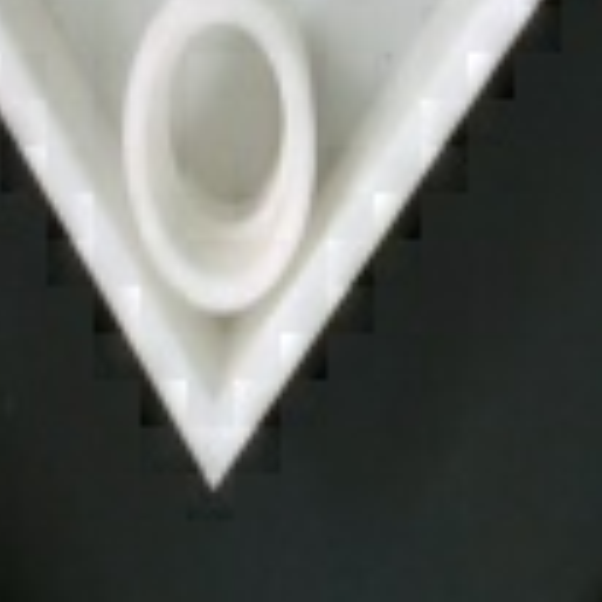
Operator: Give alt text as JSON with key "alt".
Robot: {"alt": "White V-shaped corner with a raised oval ring inside, on a dark background"}
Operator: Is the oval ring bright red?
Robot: No, it's white.
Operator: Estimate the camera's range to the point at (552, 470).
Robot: 19.7 cm.
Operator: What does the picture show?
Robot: The pointed corner of a white object with a raised rim and an oval ring inside it, against a dark surface.
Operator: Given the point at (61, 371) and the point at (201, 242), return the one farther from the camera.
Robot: The point at (61, 371).
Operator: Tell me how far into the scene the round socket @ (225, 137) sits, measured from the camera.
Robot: 18.3 cm.
